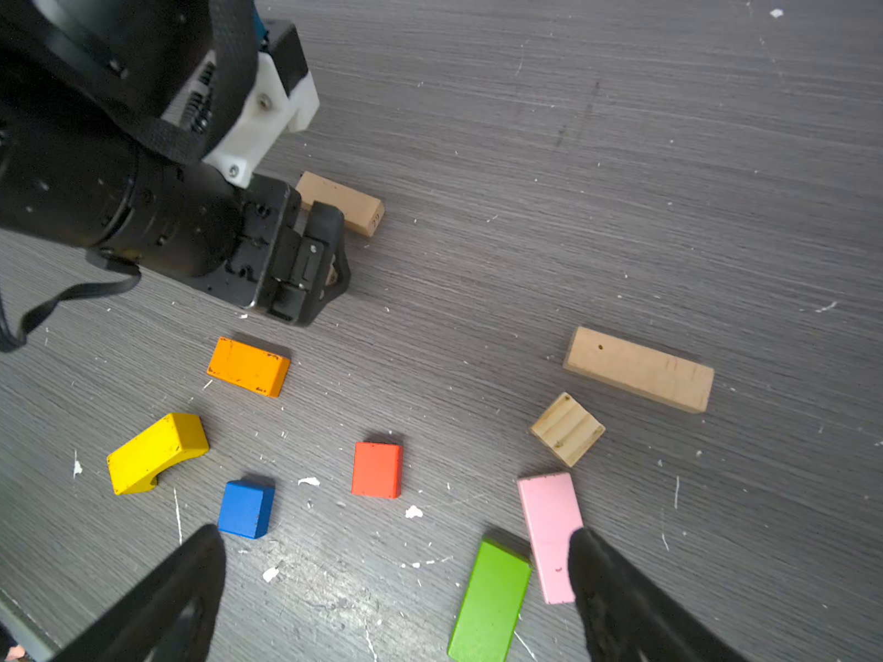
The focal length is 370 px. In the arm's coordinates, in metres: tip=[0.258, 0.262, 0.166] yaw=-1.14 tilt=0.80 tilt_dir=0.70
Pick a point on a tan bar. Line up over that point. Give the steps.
Tan bar: at (638, 368)
Spot straight below the gripper: (456, 491)
Offset right in the image ≈ 0.111 m
Offset up in the image ≈ 0.065 m
Image right, in the arm's axes = (cos(yaw), sin(yaw)) = (cos(-1.14), sin(-1.14)) = (0.418, -0.909)
Image up, in the arm's axes = (-sin(yaw), cos(yaw)) = (0.909, 0.418)
Move = offset right · image right + offset up · image up = 0.111 · (0.418, -0.909) + 0.065 · (0.909, 0.418) = (0.105, -0.074) m
Goal = tip + move = (0.258, 0.262) + (0.105, -0.074) = (0.363, 0.188) m
Length of the move = √(0.105² + (-0.074)²) = 0.128 m
Lined up before moving (within 0.02 m)? 0.128 ≥ 0.02, so no
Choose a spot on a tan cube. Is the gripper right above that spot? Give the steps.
Tan cube: at (567, 429)
Spot straight below the gripper: (456, 491)
Offset right in the image ≈ 0.068 m
Offset up in the image ≈ 0.033 m
Image right, in the arm's axes = (cos(yaw), sin(yaw)) = (cos(-1.14), sin(-1.14)) = (0.418, -0.909)
Image up, in the arm's axes = (-sin(yaw), cos(yaw)) = (0.909, 0.418)
Move = offset right · image right + offset up · image up = 0.068 · (0.418, -0.909) + 0.033 · (0.909, 0.418) = (0.058, -0.048) m
Goal = tip + move = (0.258, 0.262) + (0.058, -0.048) = (0.316, 0.214) m
Length of the move = √(0.058² + (-0.048)²) = 0.075 m
Lined up (within 0.02 m)? 0.075 ≥ 0.02, so no
